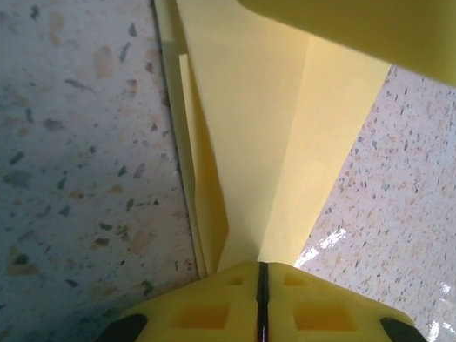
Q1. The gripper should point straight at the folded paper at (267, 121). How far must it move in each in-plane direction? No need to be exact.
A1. 0 centimetres to the right, 4 centimetres up

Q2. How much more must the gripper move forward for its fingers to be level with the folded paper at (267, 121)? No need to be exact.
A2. ~1 centimetre

